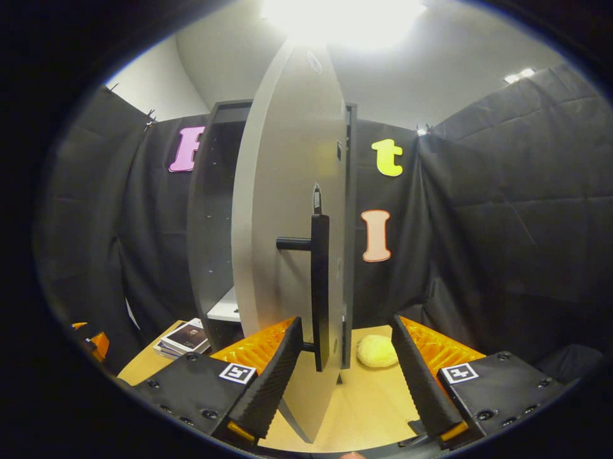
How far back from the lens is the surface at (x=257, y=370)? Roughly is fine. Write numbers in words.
seventy-three millimetres
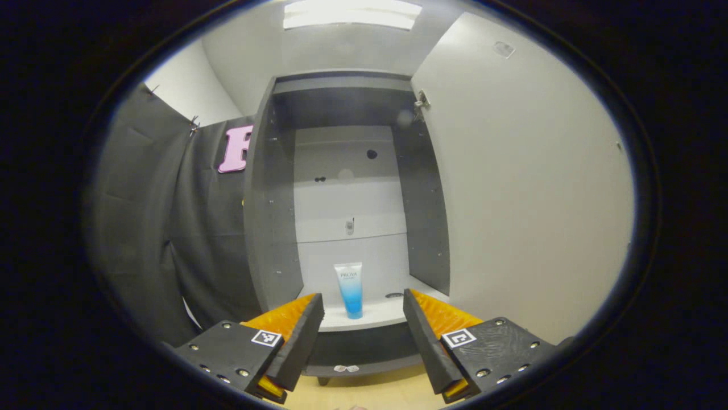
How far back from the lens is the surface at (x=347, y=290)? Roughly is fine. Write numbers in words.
three hundred sixteen millimetres
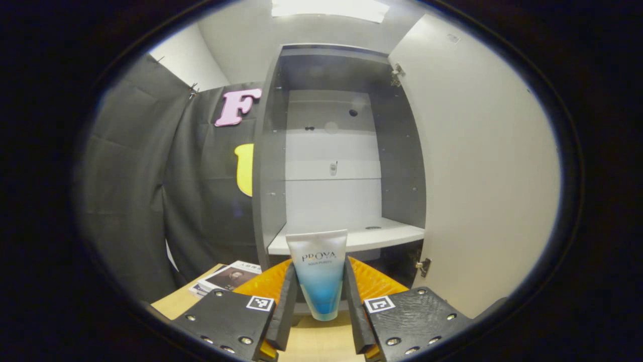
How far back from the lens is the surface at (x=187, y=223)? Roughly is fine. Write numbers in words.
seven hundred eight millimetres
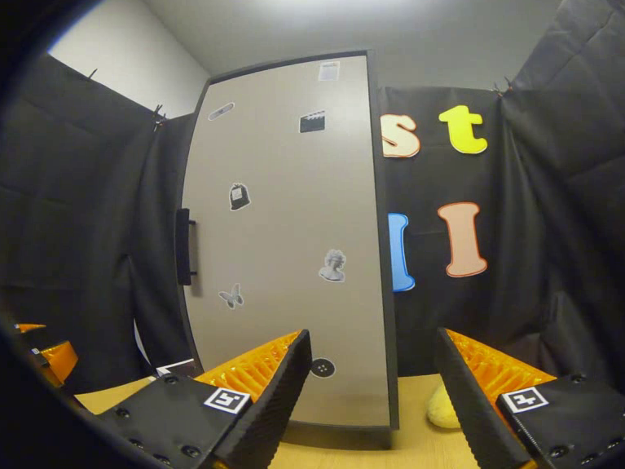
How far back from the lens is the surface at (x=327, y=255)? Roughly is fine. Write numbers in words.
three hundred seventy-two millimetres
